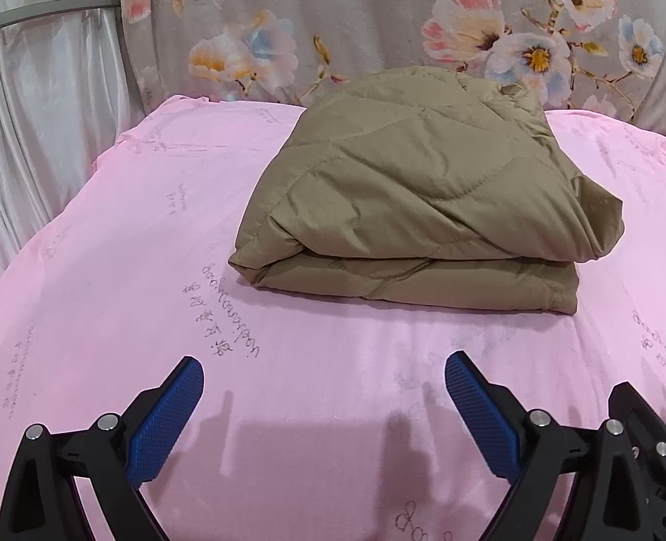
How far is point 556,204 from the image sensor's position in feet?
0.415

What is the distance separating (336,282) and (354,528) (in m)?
0.135

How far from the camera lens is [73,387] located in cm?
14.9

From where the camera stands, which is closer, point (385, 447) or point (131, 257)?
point (385, 447)

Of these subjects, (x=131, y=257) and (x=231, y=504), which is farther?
(x=131, y=257)

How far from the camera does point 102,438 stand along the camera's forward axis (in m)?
0.053

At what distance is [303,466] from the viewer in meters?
0.117

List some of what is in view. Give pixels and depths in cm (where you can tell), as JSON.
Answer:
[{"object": "grey floral fabric", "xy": [372, 19], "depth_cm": 44.0}, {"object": "pink sheet", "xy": [99, 293], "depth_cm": 22.6}, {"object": "tan quilted jacket", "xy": [422, 193], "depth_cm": 14.9}, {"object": "white curtain", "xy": [24, 119]}]

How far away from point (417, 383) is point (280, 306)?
0.098m

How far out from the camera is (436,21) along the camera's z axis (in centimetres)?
41.7

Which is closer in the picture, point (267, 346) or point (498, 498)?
point (498, 498)

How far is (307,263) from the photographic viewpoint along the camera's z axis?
18.4 cm

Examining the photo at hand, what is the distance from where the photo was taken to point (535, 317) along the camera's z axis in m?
0.161

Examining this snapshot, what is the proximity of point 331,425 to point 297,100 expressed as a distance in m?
0.669

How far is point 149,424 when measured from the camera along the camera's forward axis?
2.61 inches

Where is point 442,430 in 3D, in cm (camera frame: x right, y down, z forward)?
(5.2, 7.5, 12.3)

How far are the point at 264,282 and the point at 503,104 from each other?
260 mm

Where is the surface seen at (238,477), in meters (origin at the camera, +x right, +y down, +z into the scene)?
(-0.042, 0.096, 0.113)
